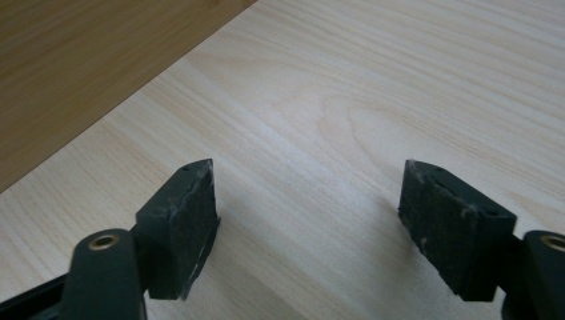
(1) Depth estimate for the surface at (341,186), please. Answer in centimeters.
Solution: 11.2 cm.
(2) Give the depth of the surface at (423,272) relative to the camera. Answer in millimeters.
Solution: 95 mm.
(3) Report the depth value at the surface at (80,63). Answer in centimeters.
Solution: 11.0 cm.
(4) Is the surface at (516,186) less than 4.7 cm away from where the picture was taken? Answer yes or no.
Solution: No.
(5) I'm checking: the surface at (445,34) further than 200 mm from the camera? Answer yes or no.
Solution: No.
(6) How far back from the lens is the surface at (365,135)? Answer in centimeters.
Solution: 12.4 cm.
